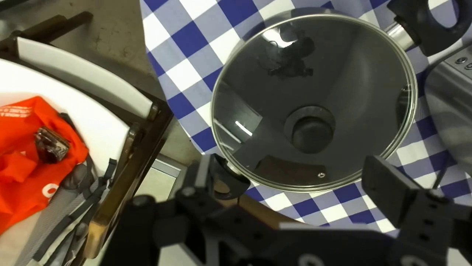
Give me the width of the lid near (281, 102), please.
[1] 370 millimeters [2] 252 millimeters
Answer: [2] 252 millimeters
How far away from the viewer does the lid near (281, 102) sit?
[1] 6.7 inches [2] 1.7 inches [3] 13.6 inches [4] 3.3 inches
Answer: [3] 13.6 inches
